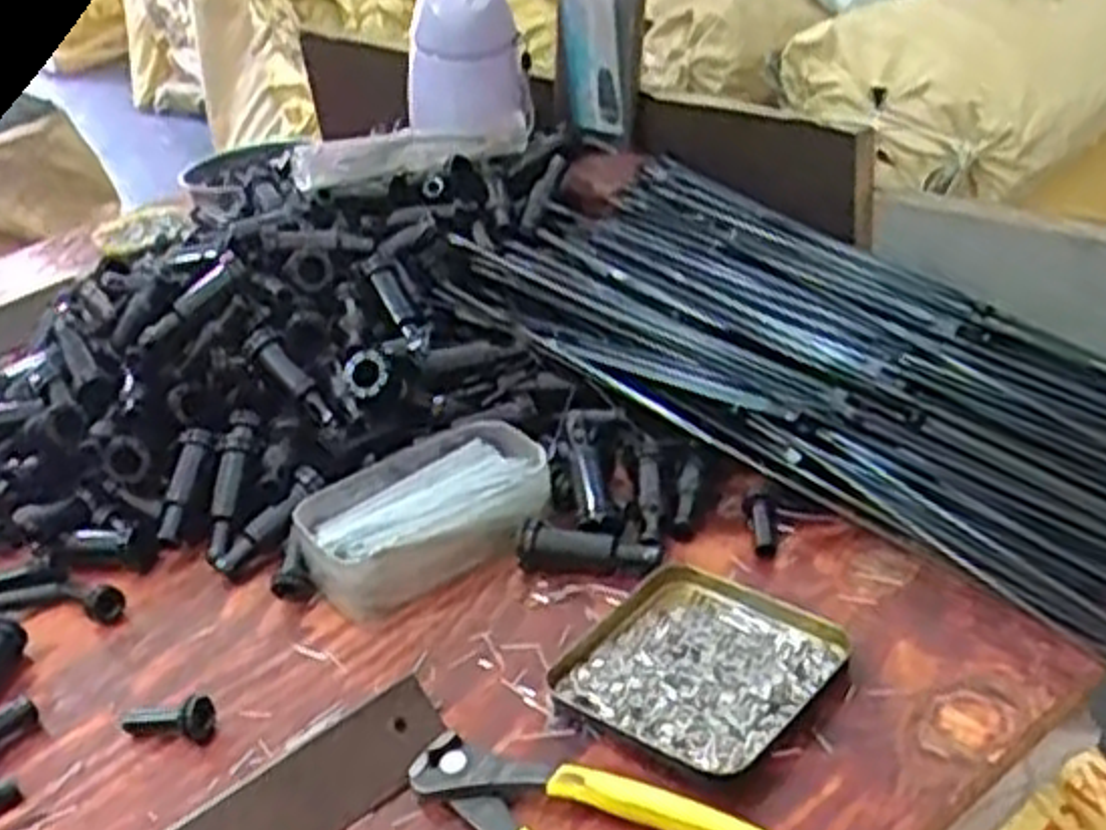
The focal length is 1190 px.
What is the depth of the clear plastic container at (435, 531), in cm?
58.0
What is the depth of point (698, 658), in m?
0.48
